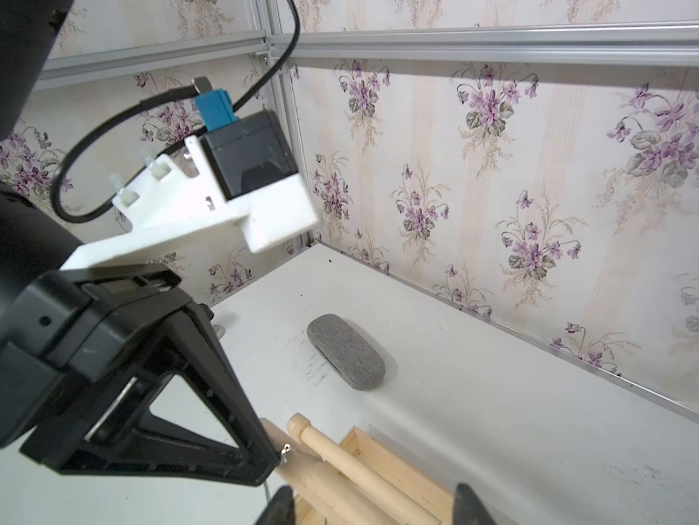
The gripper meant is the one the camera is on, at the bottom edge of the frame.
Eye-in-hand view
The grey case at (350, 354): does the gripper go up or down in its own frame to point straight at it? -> For pointing at the grey case at (350, 354), the required vertical shift in the gripper's frame is down.
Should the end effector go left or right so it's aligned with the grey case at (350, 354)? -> To center on the grey case at (350, 354), the arm must translate left.
